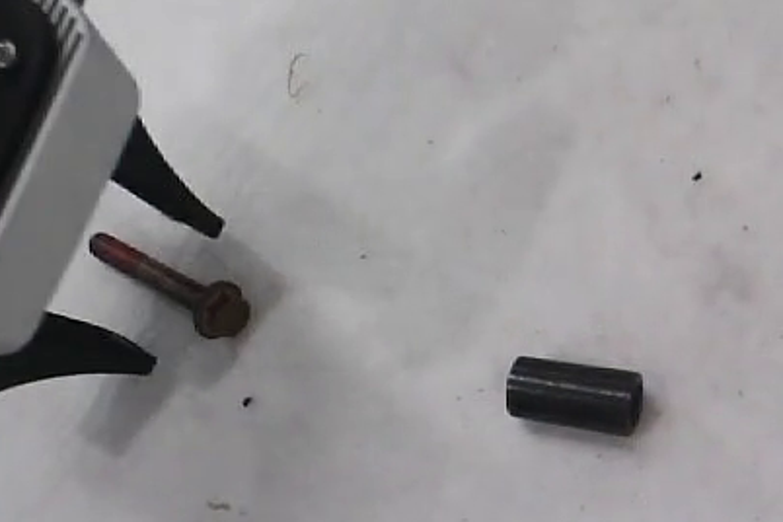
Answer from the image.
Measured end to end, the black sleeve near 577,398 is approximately 3.6 cm.
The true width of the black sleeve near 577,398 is 1.7 cm.
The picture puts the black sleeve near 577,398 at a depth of 25.6 cm.
